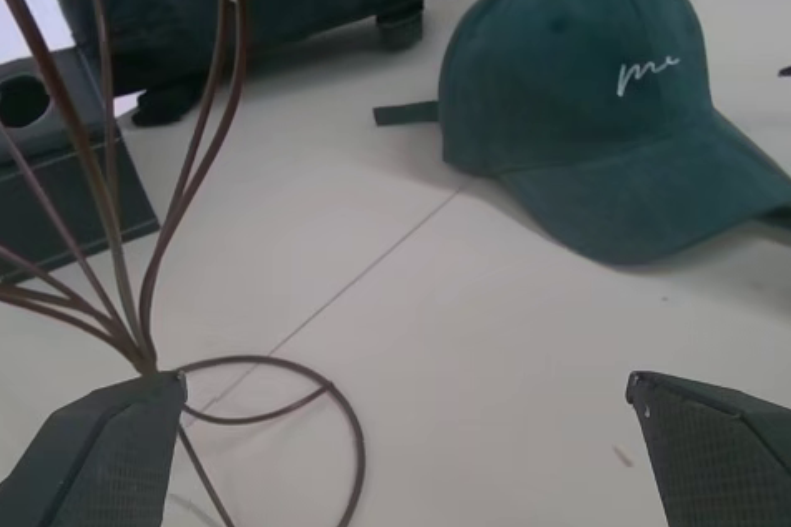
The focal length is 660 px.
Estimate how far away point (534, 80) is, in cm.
39.1
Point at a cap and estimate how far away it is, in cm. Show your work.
Location: (575, 93)
Edges: (504, 183), (705, 60)
Span in the image = √((705 - 504)² + (183 - 60)²) = 236 px
Real span ≈ 13.8 cm
Distance from the camera = focal length × real span / span in the image = 660 × 13.8 / 236 = 38.6 cm
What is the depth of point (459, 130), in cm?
43.9
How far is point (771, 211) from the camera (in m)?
0.372
